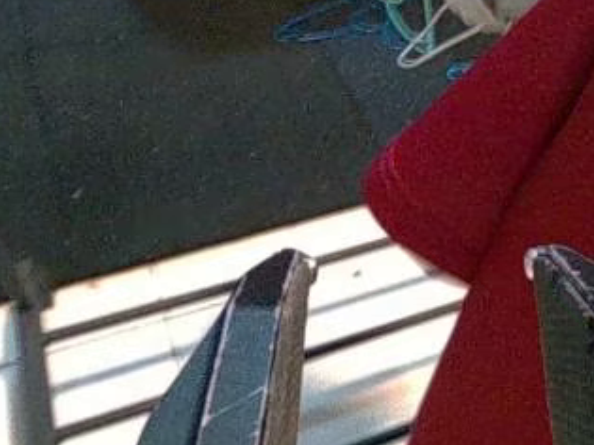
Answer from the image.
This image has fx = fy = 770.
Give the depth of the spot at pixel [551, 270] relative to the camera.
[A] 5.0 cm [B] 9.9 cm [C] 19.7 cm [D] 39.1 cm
[B] 9.9 cm
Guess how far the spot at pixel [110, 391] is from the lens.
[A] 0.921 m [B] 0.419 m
[A] 0.921 m
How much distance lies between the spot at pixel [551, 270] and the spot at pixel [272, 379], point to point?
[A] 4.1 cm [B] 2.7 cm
[A] 4.1 cm
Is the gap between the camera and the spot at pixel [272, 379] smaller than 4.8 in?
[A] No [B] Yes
[B] Yes
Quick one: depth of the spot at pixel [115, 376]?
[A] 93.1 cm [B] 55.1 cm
[A] 93.1 cm
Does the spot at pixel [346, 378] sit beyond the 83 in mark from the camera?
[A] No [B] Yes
[A] No
